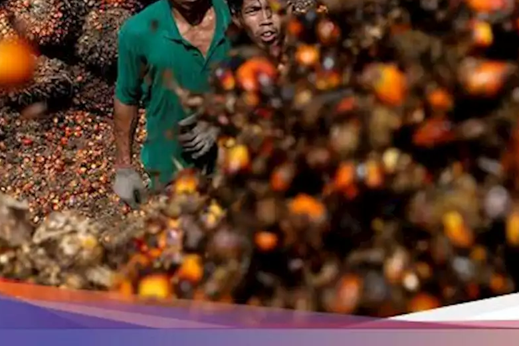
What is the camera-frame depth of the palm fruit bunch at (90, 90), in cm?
467.6
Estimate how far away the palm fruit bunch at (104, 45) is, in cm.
454.3
